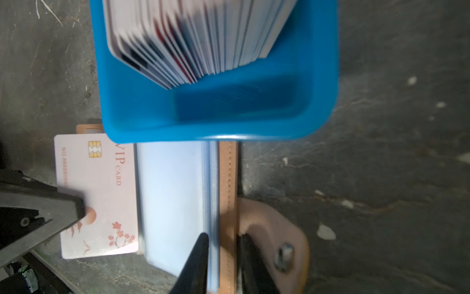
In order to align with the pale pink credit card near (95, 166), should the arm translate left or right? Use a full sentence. Measured against the claw, the pale pink credit card near (95, 166) lies left.
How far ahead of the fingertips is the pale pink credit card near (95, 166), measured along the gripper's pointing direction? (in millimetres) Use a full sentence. The remaining forward travel before the fingers are even with the pale pink credit card near (95, 166) is 40 millimetres.
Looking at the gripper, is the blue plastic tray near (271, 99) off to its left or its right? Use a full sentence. In this image, the blue plastic tray near (271, 99) sits on the gripper's right.
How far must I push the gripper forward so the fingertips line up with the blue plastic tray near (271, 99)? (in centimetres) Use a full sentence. The blue plastic tray near (271, 99) lies ahead of the gripper tips, along the gripper axis, by 2.3 centimetres.
